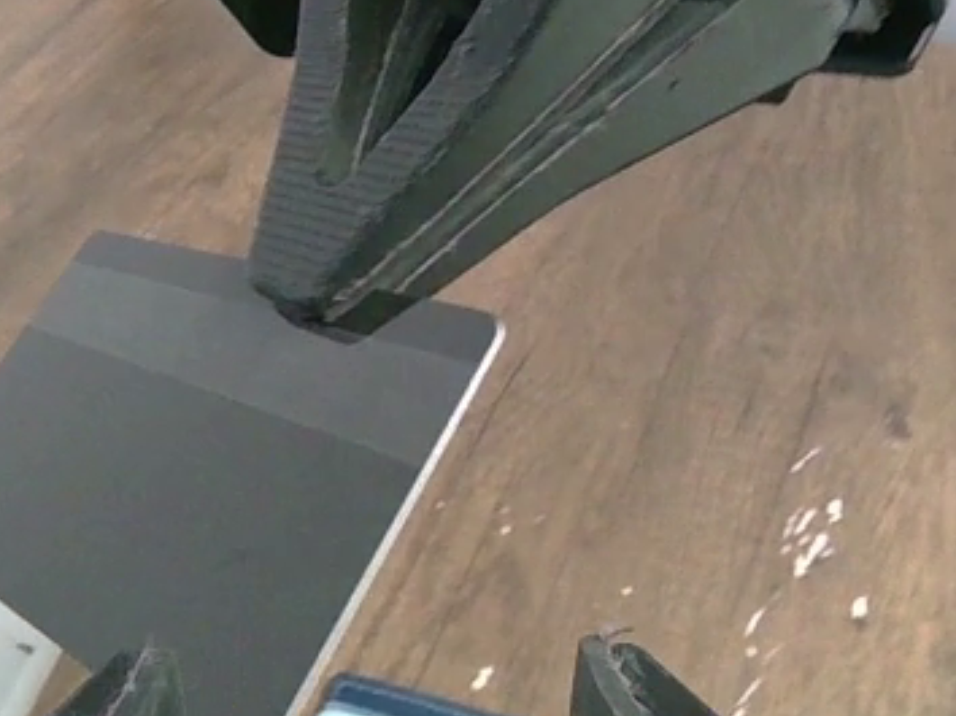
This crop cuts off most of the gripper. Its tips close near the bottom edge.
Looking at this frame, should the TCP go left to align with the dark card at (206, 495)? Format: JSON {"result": true}
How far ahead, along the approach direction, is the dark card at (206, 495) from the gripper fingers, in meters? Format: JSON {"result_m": 0.033}
